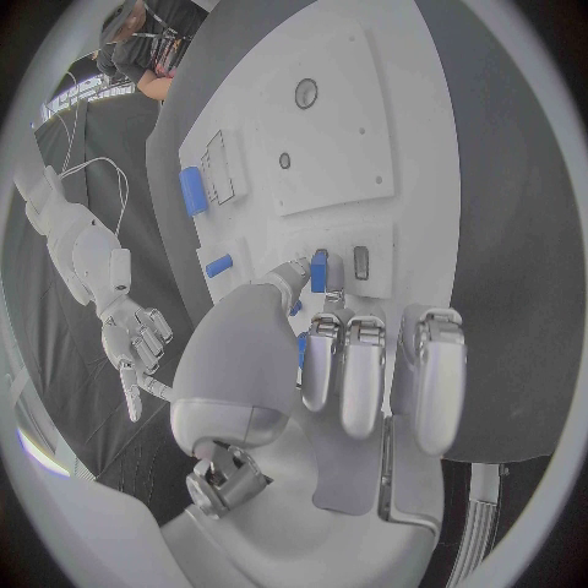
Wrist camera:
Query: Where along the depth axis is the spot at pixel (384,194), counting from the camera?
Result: 10 cm
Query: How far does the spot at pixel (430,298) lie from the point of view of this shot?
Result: 11 cm
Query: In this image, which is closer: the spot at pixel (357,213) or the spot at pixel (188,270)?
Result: the spot at pixel (357,213)
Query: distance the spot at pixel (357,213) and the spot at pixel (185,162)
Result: 31 cm
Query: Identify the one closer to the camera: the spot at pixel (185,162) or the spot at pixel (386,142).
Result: the spot at pixel (386,142)
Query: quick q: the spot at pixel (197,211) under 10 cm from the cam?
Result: nope
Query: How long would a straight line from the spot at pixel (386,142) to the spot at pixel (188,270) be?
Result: 48 cm
